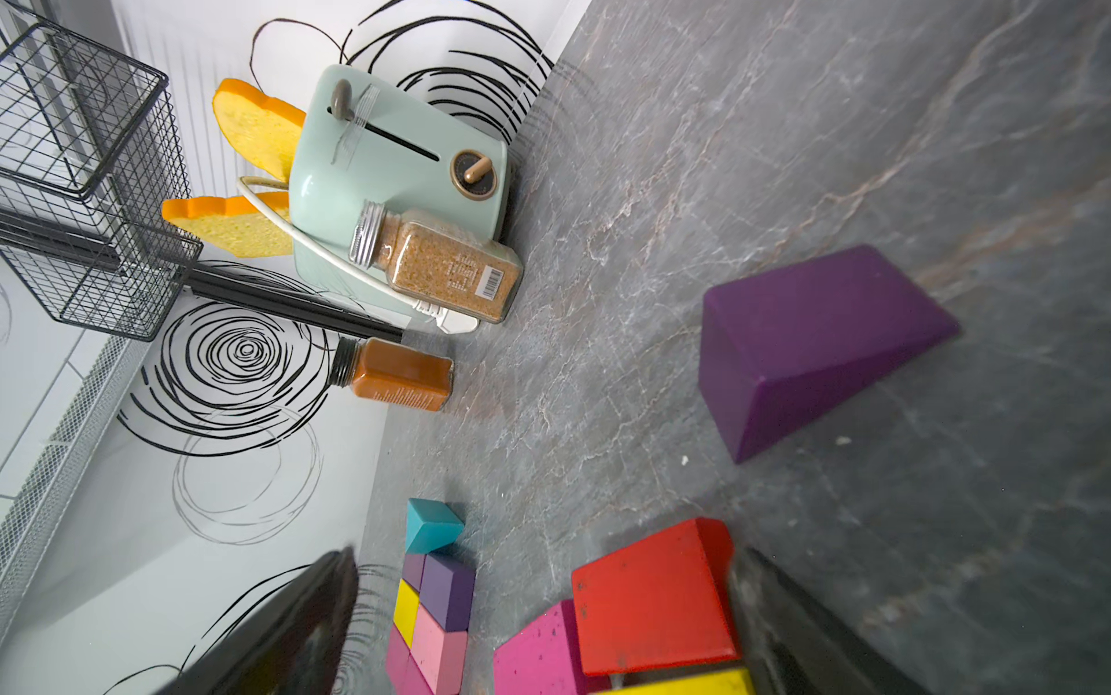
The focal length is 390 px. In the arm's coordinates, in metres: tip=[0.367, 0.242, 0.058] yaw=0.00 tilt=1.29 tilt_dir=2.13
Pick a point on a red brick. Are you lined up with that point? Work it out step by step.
Red brick: at (655, 595)
Spot straight below the gripper: (659, 569)
Error right in the image ≈ -0.003 m
Error up in the image ≈ -0.006 m
Image right, in the arm's axes = (cos(yaw), sin(yaw)) = (cos(0.00), sin(0.00)) = (1.000, 0.000)
Image up, in the arm's axes = (-sin(yaw), cos(yaw)) = (0.000, 1.000)
Move = error right * image right + error up * image up = -0.003 * (1.000, 0.000) + (-0.006) * (0.000, 1.000) = (-0.003, -0.006) m
New position = tip + move = (0.367, 0.242) + (-0.003, -0.006) = (0.364, 0.236) m
Length of the move = sqrt((-0.003)^2 + (-0.006)^2) = 0.007 m
Lined up (within 0.02 m)? 0.007 < 0.02, so yes
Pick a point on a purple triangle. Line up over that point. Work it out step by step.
Purple triangle: at (805, 343)
Spot straight below the gripper: (659, 569)
Error right in the image ≈ 0.056 m
Error up in the image ≈ 0.041 m
Image right, in the arm's axes = (cos(yaw), sin(yaw)) = (cos(0.00), sin(0.00)) = (1.000, 0.000)
Image up, in the arm's axes = (-sin(yaw), cos(yaw)) = (0.000, 1.000)
Move = error right * image right + error up * image up = 0.056 * (1.000, 0.000) + 0.041 * (0.000, 1.000) = (0.056, 0.041) m
New position = tip + move = (0.367, 0.242) + (0.056, 0.041) = (0.423, 0.283) m
Length of the move = sqrt(0.056^2 + 0.041^2) = 0.069 m
Lined up to begin with (within 0.02 m)? 0.069 >= 0.02, so no
